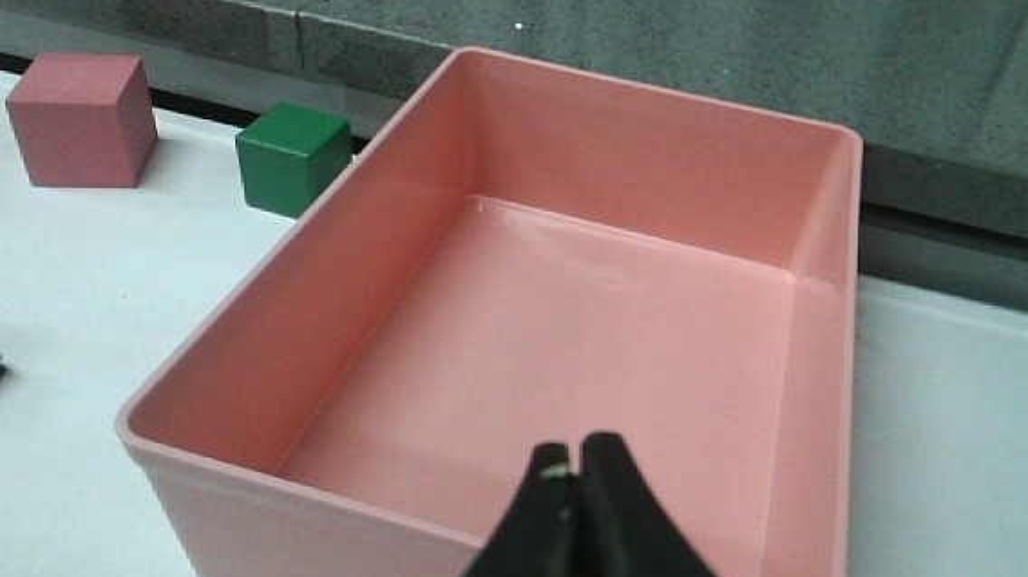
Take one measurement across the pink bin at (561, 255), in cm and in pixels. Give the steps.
True size ≈ 25.4 cm
Edges: (190, 339), (852, 364)
Size in the image = √((852 − 190)² + (364 − 339)²) = 662 px
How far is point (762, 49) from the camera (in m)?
0.598
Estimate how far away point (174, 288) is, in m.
0.493
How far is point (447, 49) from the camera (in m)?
0.544
